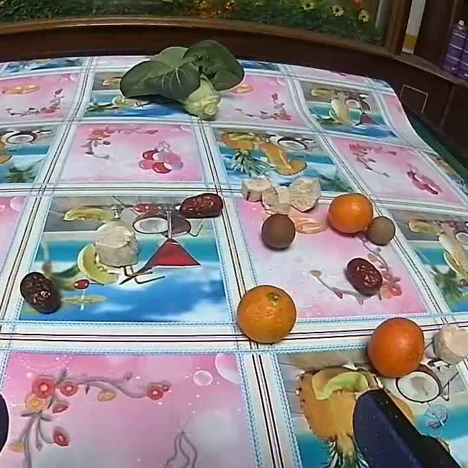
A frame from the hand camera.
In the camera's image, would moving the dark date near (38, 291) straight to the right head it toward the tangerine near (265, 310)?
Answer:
yes
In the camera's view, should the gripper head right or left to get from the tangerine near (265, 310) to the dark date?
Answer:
left
